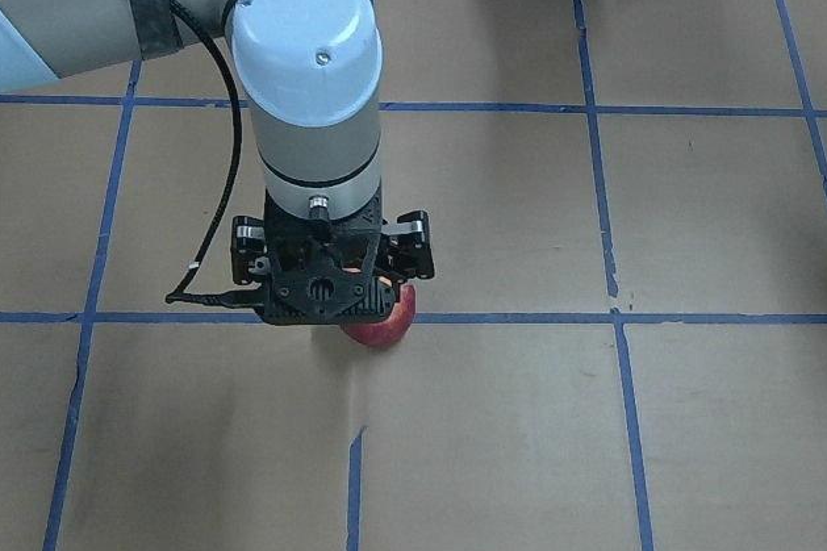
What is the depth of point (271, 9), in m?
0.472
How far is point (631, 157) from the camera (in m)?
0.952
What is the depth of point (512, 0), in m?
1.049
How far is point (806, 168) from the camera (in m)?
0.954
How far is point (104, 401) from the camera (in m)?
0.802
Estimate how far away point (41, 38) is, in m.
0.510
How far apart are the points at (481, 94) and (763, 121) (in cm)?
30.4
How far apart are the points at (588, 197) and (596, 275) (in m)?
0.088
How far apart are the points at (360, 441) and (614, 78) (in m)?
0.475
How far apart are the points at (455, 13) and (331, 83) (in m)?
0.590
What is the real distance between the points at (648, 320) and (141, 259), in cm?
48.5
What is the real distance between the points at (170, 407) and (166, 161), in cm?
25.6
